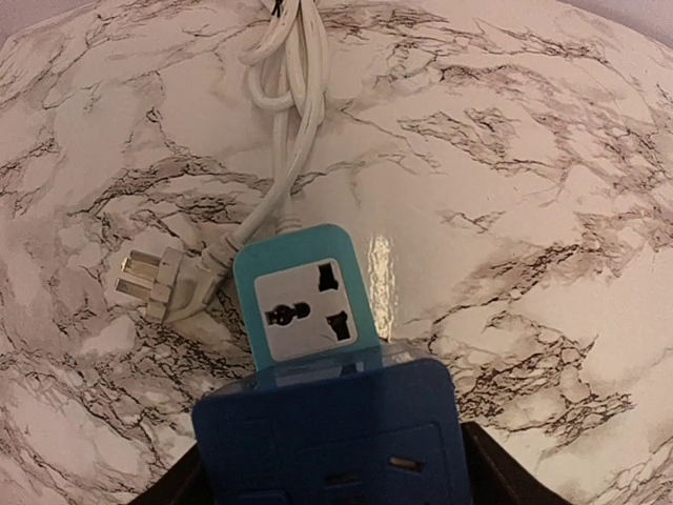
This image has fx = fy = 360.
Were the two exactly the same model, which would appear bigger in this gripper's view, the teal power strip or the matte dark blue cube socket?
The matte dark blue cube socket.
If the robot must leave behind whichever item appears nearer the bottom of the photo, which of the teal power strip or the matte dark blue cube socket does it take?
The teal power strip.
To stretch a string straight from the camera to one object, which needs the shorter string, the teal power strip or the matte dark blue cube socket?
The matte dark blue cube socket.
